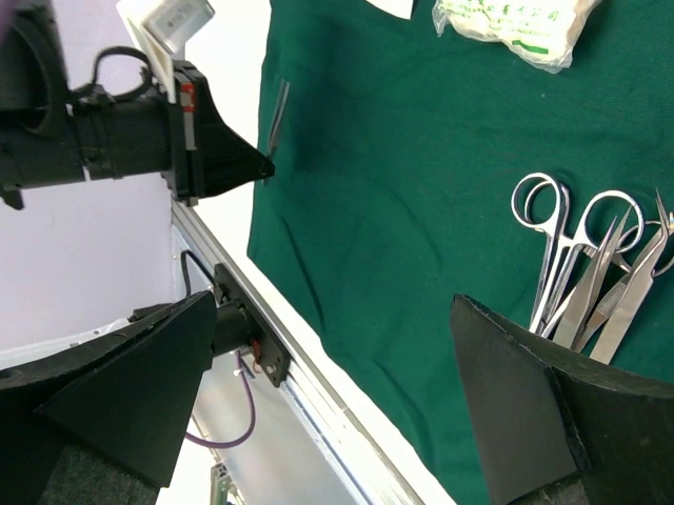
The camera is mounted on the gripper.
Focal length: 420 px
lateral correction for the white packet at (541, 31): right
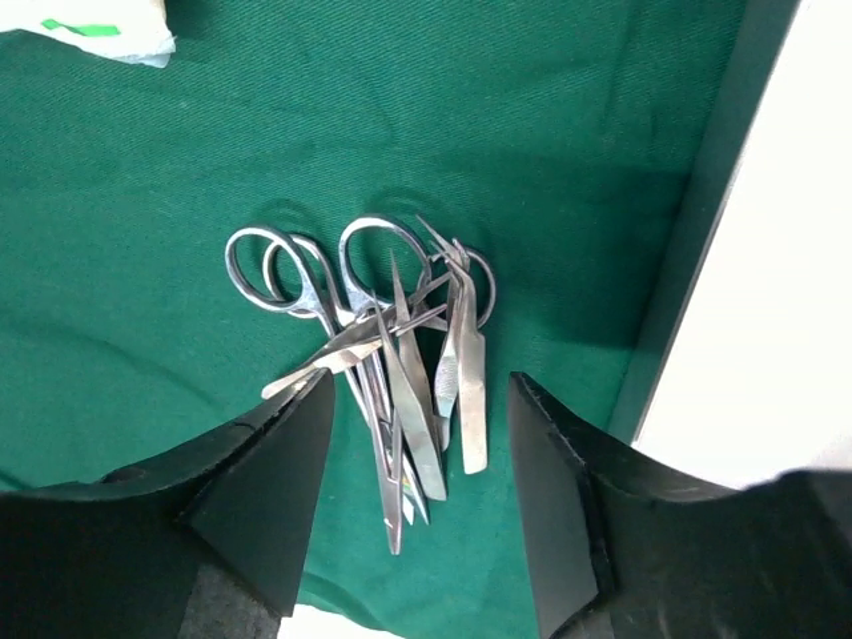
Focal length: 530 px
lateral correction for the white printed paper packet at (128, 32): left
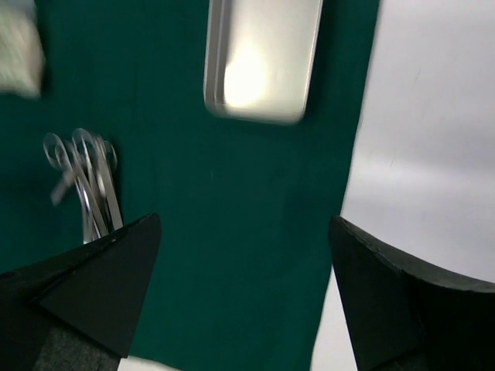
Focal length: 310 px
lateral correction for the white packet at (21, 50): left
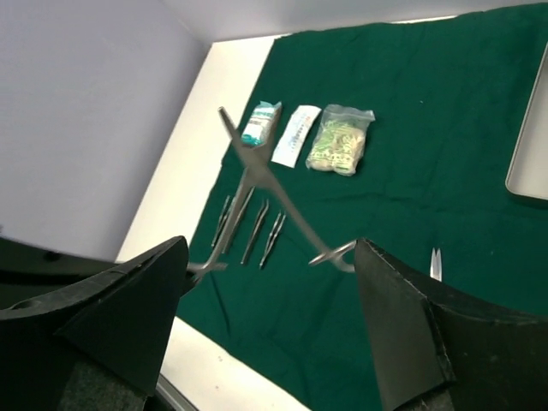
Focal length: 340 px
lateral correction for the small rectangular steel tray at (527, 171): right
